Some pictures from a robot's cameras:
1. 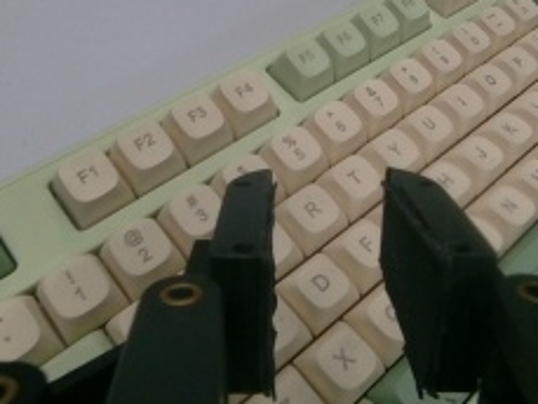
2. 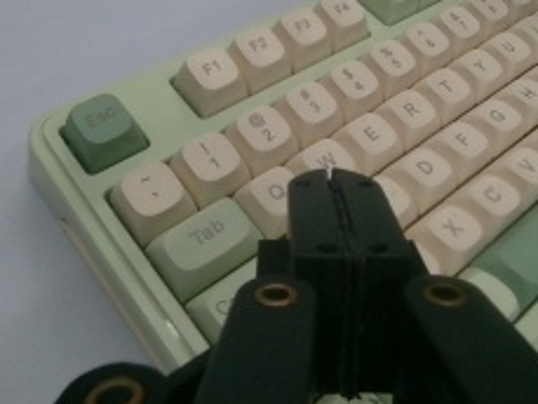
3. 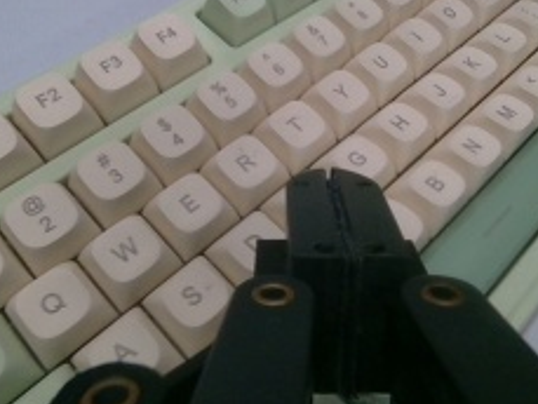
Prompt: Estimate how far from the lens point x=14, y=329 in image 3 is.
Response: 0.113 m.

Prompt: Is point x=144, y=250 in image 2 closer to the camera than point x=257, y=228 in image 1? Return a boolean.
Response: False

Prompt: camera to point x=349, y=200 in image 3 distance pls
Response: 0.084 m.

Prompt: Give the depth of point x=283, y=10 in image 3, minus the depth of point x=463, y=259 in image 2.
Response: 0.027 m.

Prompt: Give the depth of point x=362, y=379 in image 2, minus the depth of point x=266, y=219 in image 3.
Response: -0.051 m.

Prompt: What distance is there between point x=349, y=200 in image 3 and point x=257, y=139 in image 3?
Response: 0.058 m.

